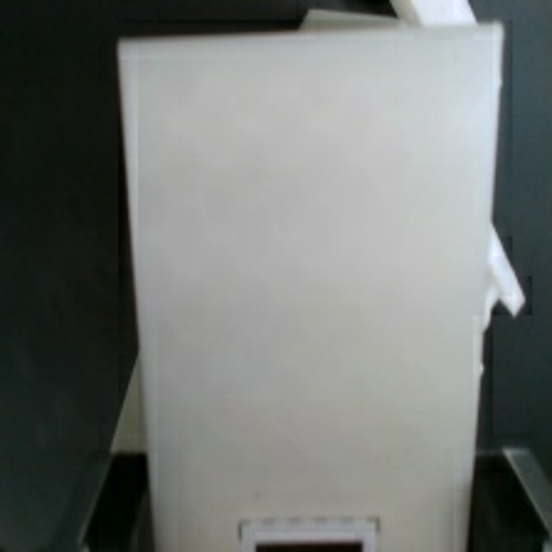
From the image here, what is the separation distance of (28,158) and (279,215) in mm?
210

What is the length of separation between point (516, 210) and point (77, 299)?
0.272 metres

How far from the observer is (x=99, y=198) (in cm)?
22.6

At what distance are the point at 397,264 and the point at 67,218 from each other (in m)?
0.215

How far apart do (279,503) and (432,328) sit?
33mm

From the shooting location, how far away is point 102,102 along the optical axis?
0.708 feet

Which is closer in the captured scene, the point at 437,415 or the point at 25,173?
the point at 437,415

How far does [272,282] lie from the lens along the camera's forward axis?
0.222 feet

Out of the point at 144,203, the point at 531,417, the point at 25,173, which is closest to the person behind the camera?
the point at 144,203

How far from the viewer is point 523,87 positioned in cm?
23.0

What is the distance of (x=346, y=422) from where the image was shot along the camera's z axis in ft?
0.235

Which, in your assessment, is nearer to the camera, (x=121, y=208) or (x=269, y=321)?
(x=269, y=321)

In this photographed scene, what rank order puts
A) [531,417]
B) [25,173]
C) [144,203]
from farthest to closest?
[531,417] → [25,173] → [144,203]

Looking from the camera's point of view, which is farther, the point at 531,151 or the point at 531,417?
the point at 531,417

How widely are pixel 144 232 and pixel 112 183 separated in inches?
6.94

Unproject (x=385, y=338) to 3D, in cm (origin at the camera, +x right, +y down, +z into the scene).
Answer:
(1.9, 0.7, 6.9)

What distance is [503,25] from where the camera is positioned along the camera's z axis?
8.72 inches

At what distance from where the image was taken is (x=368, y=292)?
6.8 centimetres

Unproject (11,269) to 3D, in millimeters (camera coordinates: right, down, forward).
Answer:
(-159, -1, 230)

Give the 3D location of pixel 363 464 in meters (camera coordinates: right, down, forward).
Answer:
(0.016, 0.020, 0.073)

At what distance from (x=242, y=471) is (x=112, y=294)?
190mm

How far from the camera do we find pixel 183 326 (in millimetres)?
69

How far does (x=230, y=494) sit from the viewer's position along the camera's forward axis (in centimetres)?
7.4
